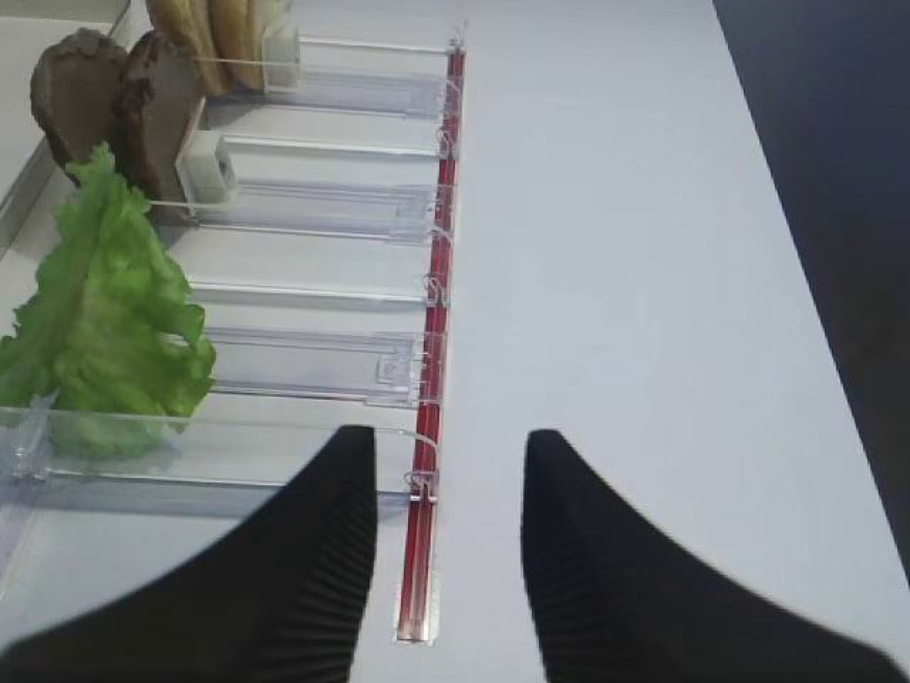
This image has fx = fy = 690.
Input: Name the object, the meat patties or the red strip, that is farther from the gripper's fingertips.
Output: the meat patties
Input: left or right: which way does the red strip go to reach the lettuce?
Output: left
Input: Is 11 inches forward too far, in the sense that the gripper's fingertips would go past the lettuce? (Y/N)
Output: Y
